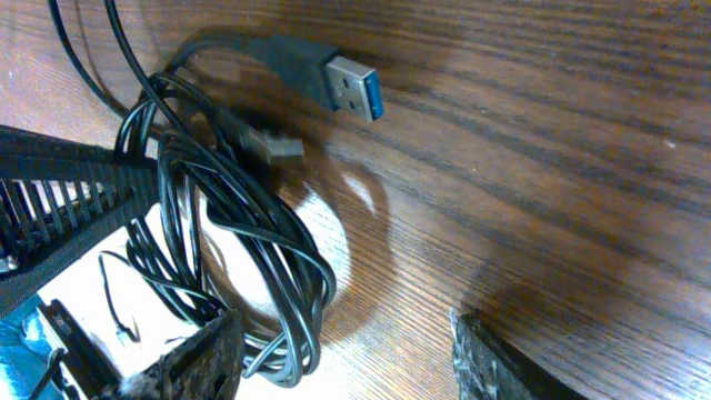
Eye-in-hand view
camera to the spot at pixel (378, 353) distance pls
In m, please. 0.120
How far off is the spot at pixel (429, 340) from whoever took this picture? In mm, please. 105
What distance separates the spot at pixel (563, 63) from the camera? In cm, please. 6.7
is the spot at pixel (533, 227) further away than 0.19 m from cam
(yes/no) no
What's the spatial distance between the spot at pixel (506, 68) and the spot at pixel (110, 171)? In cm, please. 15.0
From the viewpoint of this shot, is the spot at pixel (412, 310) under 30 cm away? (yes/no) yes
